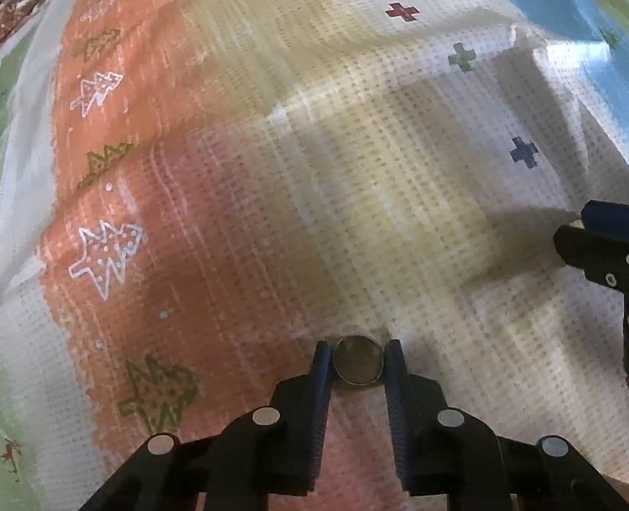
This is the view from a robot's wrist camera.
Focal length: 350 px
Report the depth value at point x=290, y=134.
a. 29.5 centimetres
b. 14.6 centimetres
b. 14.6 centimetres
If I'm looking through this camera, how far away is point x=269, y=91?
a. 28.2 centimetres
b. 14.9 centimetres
b. 14.9 centimetres
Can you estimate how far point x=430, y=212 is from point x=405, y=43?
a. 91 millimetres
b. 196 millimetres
a. 91 millimetres
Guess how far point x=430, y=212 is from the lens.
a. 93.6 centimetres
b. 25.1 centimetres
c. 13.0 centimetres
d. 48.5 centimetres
c. 13.0 centimetres
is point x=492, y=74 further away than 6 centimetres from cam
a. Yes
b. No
a. Yes
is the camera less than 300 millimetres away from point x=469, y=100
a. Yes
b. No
a. Yes
